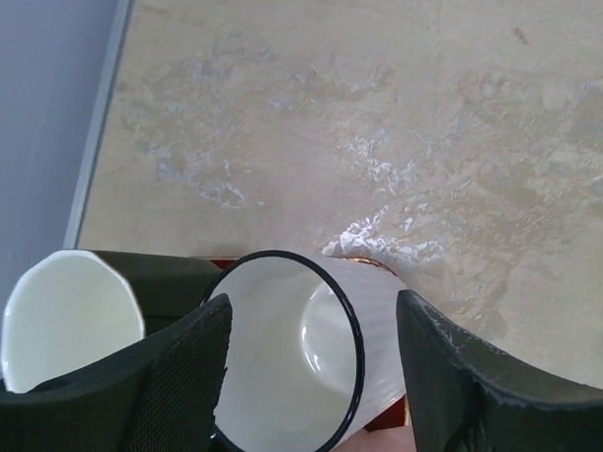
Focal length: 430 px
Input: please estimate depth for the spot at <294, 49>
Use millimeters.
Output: It's 298 millimeters away.
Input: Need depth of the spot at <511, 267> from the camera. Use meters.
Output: 0.251 meters, roughly.
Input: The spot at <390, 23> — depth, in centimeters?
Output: I'd estimate 28.1 centimeters.
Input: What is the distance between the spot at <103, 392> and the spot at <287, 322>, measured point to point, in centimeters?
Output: Just about 19.5 centimeters.
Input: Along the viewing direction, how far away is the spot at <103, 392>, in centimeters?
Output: 7.0 centimeters or so.
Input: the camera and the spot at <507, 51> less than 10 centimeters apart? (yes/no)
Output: No
